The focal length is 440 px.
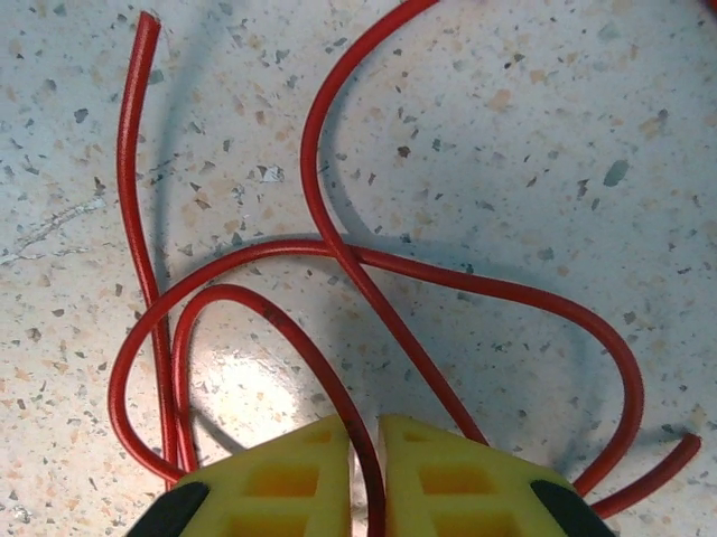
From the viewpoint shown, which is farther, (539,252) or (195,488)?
(539,252)

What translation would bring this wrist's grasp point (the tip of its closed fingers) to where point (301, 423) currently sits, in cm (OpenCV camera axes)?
(-1.5, 0.0, 0.8)

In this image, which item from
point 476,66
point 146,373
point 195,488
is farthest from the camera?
point 146,373

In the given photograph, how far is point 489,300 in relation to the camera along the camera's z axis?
0.091m

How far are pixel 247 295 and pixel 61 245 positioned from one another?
0.046m

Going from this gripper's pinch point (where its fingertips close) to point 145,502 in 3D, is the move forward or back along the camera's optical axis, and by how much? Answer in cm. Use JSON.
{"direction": "forward", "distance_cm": 1.7}

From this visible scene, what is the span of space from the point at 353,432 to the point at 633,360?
57 mm

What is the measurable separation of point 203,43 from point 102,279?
5.7cm

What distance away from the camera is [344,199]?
9.1 cm

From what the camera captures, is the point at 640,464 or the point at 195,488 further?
the point at 640,464

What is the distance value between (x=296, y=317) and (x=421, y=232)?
3.3 centimetres

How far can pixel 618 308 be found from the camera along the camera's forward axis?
8.9 cm

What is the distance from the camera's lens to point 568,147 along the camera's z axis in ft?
0.276

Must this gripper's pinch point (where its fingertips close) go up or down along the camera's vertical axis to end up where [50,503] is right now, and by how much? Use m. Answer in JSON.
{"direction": "down", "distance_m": 0.026}

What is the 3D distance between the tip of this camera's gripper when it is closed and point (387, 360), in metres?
0.016

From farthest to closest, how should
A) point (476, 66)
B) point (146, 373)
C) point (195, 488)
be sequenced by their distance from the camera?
point (146, 373) → point (476, 66) → point (195, 488)

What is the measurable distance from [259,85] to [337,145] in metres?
0.020

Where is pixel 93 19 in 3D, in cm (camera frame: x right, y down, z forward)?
(-5.5, -5.2, 8.9)

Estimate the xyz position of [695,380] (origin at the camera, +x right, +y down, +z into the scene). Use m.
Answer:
(0.069, 0.022, 0.090)

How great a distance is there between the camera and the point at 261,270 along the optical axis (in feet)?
0.313

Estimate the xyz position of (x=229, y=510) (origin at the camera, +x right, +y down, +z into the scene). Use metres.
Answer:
(-0.018, 0.032, 0.059)

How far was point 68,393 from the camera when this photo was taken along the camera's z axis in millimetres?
107

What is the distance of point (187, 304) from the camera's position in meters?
0.097

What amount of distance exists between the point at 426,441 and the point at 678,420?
0.058 metres

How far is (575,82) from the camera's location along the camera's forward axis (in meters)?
0.082

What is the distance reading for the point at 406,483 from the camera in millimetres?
64
